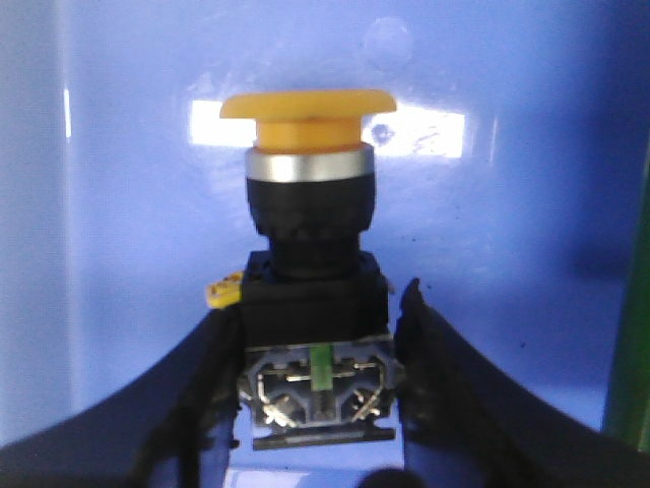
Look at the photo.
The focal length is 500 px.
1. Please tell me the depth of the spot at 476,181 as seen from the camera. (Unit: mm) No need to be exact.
173
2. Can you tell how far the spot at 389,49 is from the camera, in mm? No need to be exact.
169
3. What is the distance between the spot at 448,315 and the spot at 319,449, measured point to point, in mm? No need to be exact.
74
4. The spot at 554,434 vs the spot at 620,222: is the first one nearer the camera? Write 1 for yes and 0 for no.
1
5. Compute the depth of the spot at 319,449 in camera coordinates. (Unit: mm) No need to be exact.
197
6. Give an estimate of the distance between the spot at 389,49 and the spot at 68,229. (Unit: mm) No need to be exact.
127
